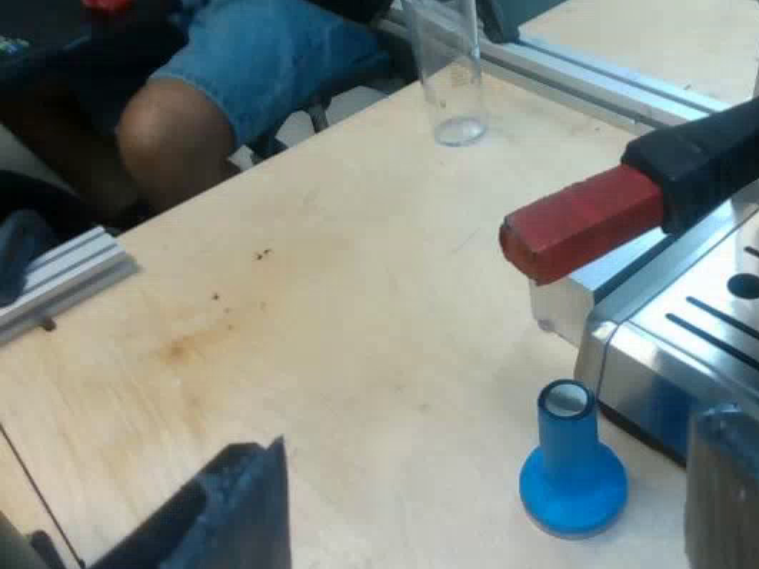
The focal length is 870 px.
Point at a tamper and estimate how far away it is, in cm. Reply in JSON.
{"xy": [571, 482], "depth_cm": 39.2}
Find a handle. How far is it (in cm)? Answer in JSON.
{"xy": [745, 137], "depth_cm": 27.6}
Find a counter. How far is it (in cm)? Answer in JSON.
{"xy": [329, 316], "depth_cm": 53.5}
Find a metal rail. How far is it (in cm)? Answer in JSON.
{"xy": [615, 90], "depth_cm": 63.7}
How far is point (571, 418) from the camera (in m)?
0.365
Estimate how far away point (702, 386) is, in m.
0.388
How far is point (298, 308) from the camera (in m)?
0.545
